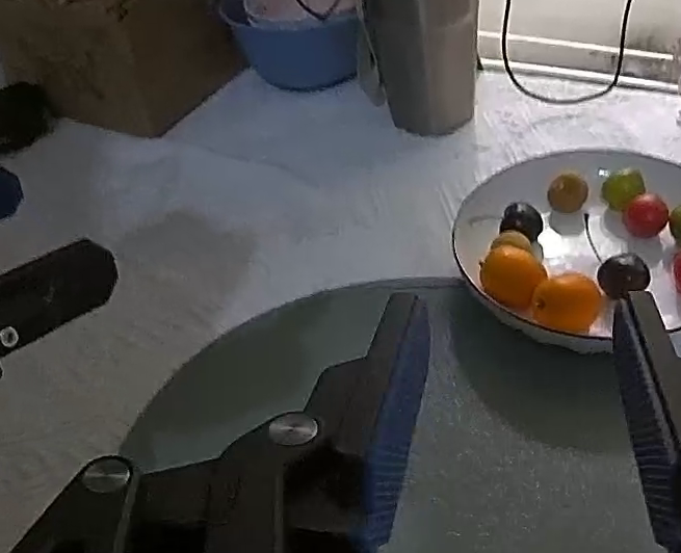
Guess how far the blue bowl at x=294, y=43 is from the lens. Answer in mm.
533 mm

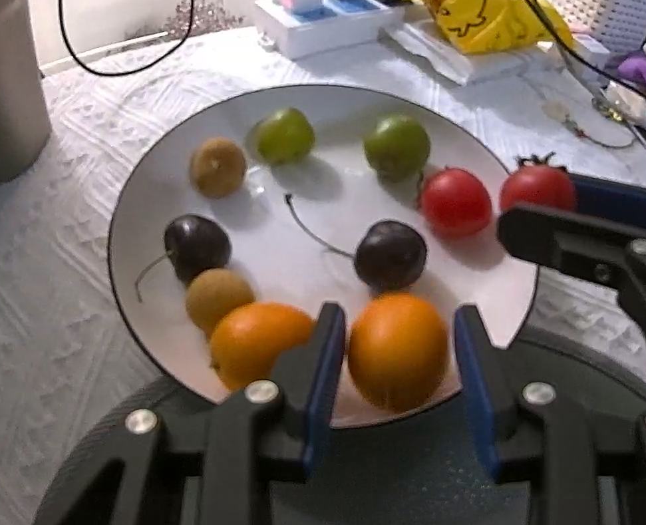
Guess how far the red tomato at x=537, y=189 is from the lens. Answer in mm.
116 mm

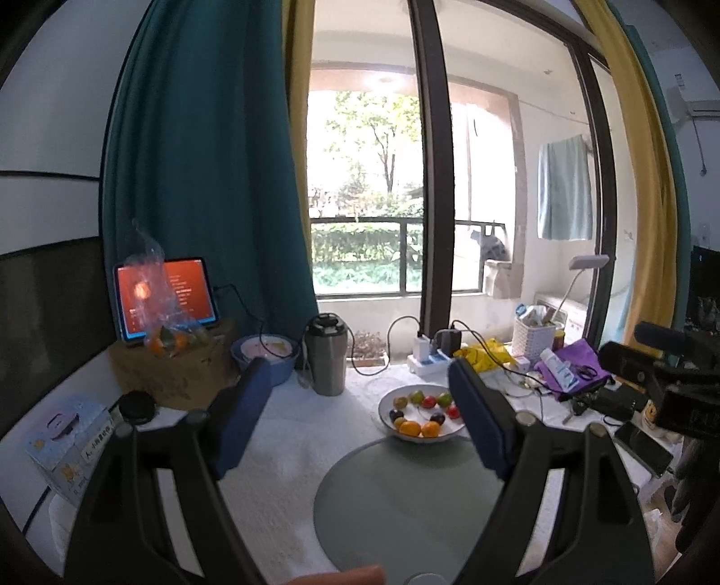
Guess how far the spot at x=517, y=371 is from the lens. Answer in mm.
589 mm

